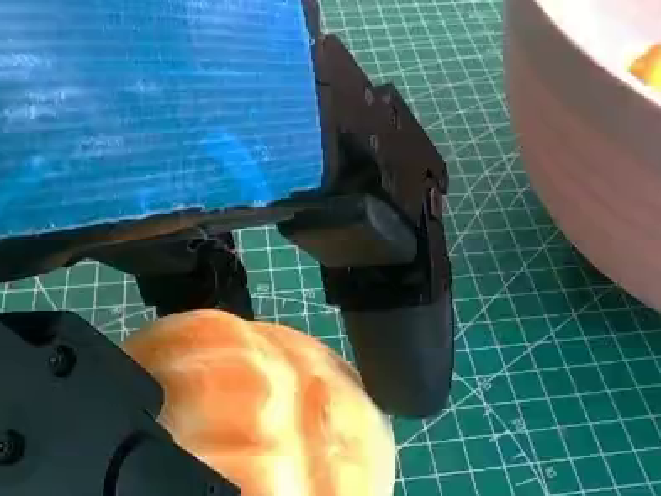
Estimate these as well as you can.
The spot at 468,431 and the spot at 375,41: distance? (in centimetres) 20.0 centimetres
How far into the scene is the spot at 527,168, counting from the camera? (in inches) 7.7 inches
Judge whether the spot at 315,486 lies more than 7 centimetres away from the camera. Yes
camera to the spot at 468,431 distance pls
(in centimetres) 18.4 centimetres
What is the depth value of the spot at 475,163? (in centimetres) 26.2 centimetres
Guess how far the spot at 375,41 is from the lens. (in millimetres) 317 millimetres
